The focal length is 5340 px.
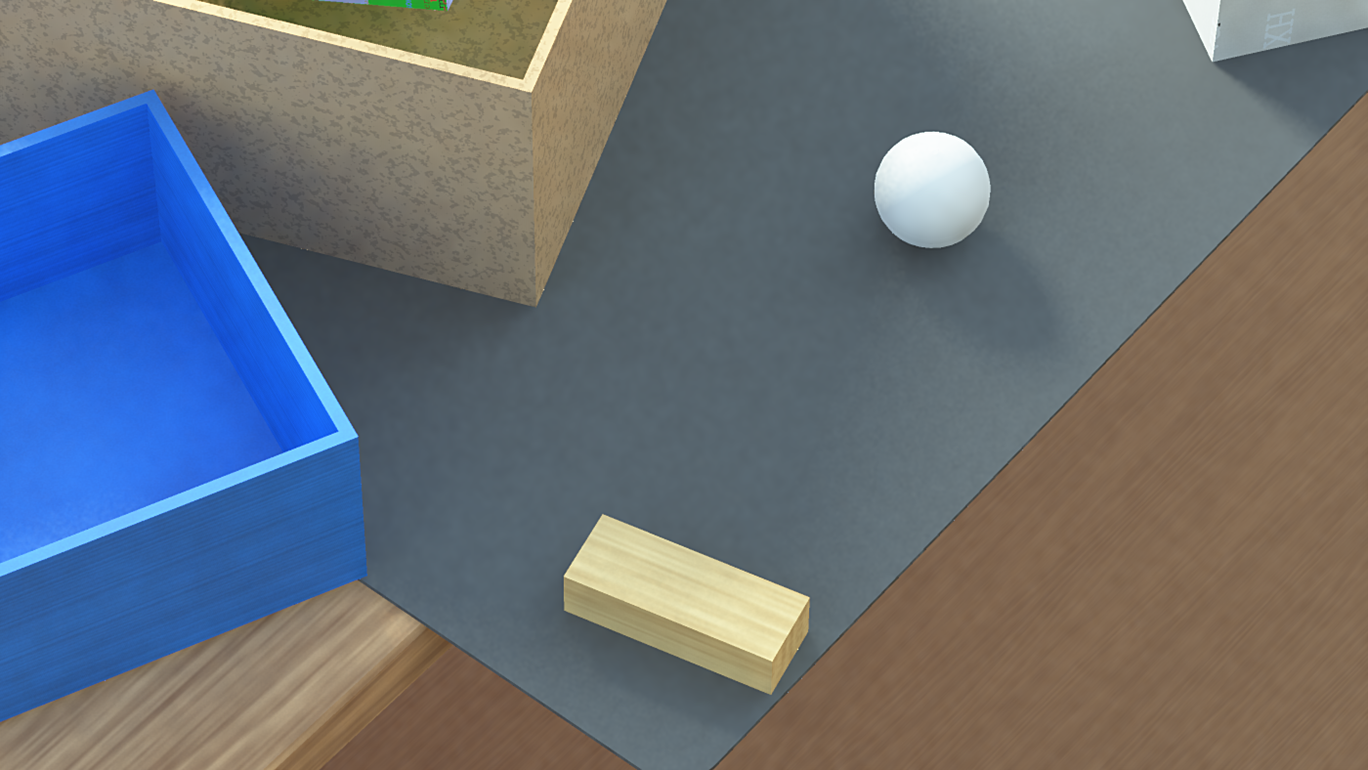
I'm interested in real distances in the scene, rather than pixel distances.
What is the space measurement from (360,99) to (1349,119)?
41.98 inches

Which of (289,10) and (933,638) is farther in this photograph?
(933,638)

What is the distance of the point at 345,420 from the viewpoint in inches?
71.86

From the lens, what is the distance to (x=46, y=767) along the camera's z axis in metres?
1.836

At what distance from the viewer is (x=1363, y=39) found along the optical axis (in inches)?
80.49

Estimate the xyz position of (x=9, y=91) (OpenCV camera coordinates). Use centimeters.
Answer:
(-24.7, -10.8, 195.8)

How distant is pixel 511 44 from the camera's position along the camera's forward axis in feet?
6.678

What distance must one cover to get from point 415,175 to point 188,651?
7.61 inches

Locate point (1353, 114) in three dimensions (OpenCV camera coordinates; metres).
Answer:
(0.358, -0.145, 2.856)

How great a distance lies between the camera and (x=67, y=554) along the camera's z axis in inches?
70.58

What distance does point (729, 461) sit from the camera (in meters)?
1.917

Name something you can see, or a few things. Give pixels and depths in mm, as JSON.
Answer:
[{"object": "ball", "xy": [932, 190], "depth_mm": 1947}]

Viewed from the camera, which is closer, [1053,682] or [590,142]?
[590,142]

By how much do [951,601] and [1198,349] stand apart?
0.208 meters

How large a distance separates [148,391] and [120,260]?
6.3 cm

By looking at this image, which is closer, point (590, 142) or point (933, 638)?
point (590, 142)

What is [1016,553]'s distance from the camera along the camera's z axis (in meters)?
2.675

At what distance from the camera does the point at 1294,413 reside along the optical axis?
273.1 cm
